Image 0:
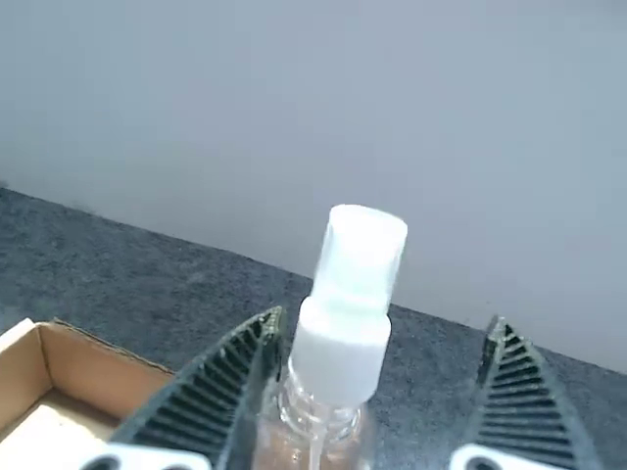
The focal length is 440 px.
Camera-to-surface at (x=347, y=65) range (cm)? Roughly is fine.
23 centimeters.
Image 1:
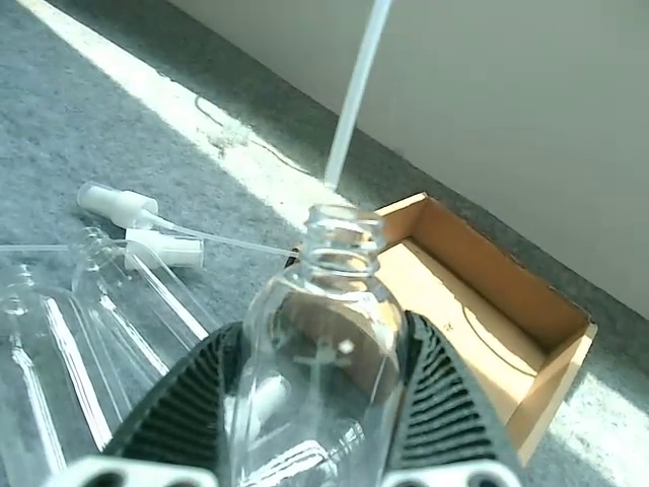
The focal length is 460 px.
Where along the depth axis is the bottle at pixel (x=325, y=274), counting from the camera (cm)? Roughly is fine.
11 centimeters.
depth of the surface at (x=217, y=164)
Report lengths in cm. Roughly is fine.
36 centimeters.
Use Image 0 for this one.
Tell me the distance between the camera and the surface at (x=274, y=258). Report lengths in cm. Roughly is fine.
31 centimeters.
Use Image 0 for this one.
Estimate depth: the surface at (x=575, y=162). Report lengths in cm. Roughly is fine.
24 centimeters.
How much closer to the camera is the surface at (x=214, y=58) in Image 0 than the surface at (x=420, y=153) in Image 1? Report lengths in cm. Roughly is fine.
23 centimeters.
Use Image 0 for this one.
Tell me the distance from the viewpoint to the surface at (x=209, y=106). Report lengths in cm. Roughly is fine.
25 centimeters.
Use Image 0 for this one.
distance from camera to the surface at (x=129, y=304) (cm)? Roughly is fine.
25 centimeters.
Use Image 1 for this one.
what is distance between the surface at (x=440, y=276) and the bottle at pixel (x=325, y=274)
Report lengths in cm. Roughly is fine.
25 centimeters.
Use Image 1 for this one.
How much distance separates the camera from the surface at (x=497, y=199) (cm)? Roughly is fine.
45 centimeters.
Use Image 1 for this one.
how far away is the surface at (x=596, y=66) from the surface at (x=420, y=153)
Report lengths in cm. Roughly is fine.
17 centimeters.
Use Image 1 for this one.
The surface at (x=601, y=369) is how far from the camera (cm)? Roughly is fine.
34 centimeters.
